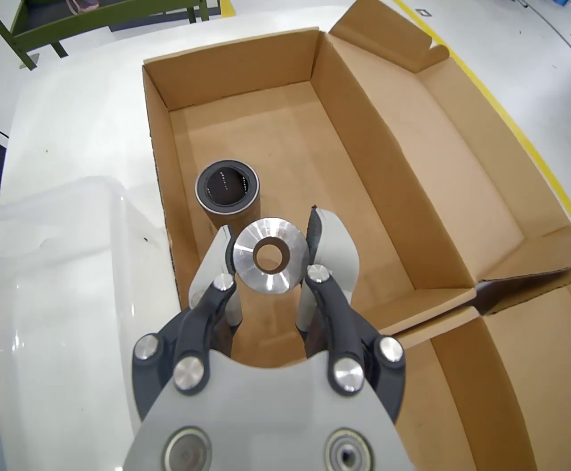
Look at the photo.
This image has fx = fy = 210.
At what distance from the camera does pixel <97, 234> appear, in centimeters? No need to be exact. Looking through the camera, pixel <97, 234> is about 23 cm away.
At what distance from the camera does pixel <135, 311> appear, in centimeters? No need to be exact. Looking through the camera, pixel <135, 311> is about 20 cm away.
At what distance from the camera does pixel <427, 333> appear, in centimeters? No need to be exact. Looking through the camera, pixel <427, 333> is about 14 cm away.
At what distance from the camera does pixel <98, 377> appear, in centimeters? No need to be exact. Looking through the camera, pixel <98, 377> is about 18 cm away.
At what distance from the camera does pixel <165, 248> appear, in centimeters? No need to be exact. Looking through the camera, pixel <165, 248> is about 22 cm away.
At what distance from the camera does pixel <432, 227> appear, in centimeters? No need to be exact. Looking through the camera, pixel <432, 227> is about 18 cm away.
